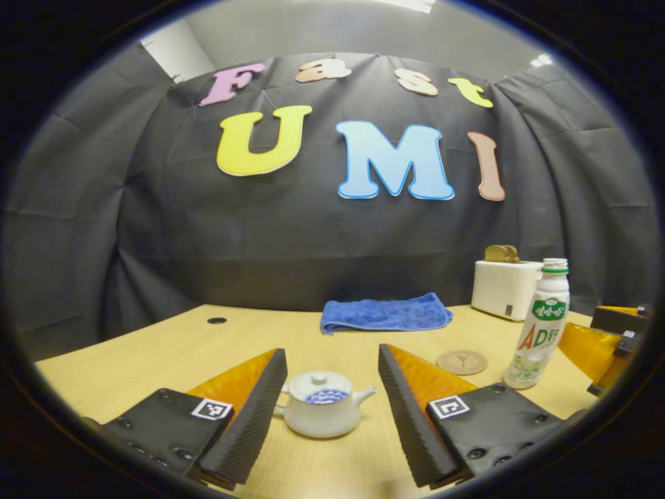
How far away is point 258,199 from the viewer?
0.640 meters

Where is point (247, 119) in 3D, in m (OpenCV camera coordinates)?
(-0.322, -0.570, 0.662)

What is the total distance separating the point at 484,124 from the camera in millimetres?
604

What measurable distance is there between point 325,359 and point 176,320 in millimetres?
450

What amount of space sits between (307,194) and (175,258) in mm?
527

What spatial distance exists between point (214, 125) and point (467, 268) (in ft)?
3.650

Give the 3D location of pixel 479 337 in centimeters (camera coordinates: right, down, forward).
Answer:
(32.1, 21.5, 36.5)

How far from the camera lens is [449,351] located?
33.5 cm

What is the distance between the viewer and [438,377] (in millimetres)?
87

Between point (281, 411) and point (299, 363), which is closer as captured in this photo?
point (281, 411)

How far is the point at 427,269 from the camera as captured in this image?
0.631 meters

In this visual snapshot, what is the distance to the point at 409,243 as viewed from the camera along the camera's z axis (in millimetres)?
629

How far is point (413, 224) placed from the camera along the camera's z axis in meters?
0.625

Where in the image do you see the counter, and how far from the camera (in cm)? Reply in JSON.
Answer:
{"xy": [174, 346], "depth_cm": 32.4}

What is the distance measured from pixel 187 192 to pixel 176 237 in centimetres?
18.3

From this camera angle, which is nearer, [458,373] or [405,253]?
[458,373]

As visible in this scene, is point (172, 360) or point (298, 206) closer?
point (172, 360)

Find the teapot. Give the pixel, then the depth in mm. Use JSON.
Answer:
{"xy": [323, 414], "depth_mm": 147}

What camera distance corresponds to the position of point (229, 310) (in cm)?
63.6
